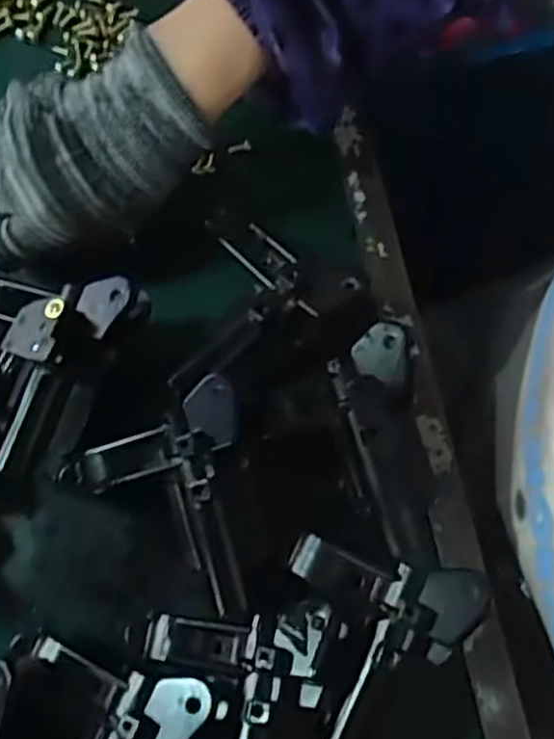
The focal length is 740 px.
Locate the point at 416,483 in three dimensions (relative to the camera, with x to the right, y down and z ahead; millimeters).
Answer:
(58, 47, 313)

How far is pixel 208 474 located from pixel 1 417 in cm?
9.6

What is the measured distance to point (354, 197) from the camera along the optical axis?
15.18 inches

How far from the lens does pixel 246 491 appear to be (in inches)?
12.50

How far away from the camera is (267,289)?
33.6cm

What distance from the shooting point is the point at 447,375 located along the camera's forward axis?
50.7 cm

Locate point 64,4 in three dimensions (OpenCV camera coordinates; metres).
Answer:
(-0.119, -0.202, 0.404)

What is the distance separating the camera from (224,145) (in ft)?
1.274

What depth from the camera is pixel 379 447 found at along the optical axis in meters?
0.312

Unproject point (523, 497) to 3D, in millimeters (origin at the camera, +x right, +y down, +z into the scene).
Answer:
(96, 50, 297)

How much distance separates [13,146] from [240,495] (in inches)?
6.96

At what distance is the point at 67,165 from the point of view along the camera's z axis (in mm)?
309

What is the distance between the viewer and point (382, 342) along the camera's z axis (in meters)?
0.320

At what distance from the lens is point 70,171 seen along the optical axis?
0.309m
